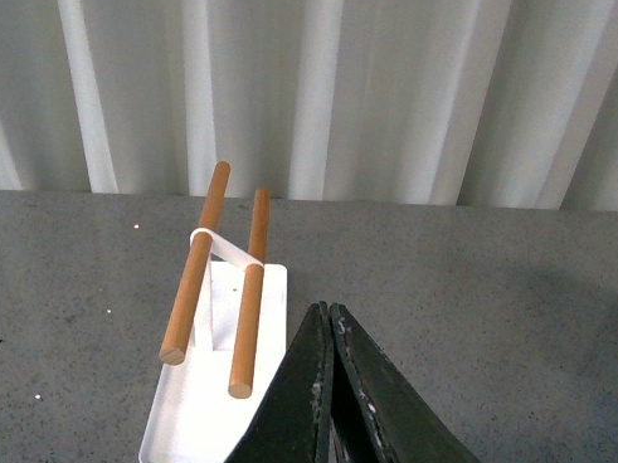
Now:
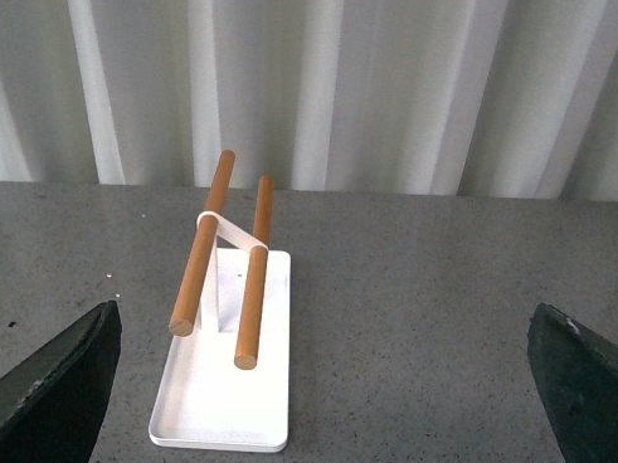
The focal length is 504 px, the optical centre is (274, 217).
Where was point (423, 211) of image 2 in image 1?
[423, 222]
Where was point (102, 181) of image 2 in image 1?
[94, 190]
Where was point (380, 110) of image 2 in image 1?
[379, 118]
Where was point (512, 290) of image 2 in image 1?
[515, 305]
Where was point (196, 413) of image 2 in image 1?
[189, 438]
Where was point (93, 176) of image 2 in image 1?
[85, 185]
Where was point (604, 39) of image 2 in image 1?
[608, 48]
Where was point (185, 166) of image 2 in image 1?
[180, 174]
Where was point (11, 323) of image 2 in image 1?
out of view
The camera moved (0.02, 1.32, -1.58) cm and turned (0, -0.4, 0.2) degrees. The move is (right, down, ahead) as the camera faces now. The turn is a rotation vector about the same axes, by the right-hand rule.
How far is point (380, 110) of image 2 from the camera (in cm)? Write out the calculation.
Same point in image 1: (379, 118)
Lens distortion: small
Corrected for the turn = (379, 118) rotated by (0, 0.4, -0.2) degrees = (382, 117)
Parallax in y = 117 - 110 = 7 px, too small to triangulate
Depth by eye ≈ 69.3 cm
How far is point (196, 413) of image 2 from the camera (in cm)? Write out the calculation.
Same point in image 1: (189, 438)
Lens distortion: small
Corrected for the turn = (189, 438) rotated by (0, 0.4, -0.2) degrees = (193, 438)
Parallax in y = 438 - 413 = 25 px
Pixels from centre = 438 - 217 = 221 px
Depth = (focal length · move down - pixels from centre · move ahead) / parallax = (504 · 1.32 - 221 · (-1.58)) / 25 = (665.28 - (-349.18)) / 25 = 1014.46 / 25 = 40.6 cm
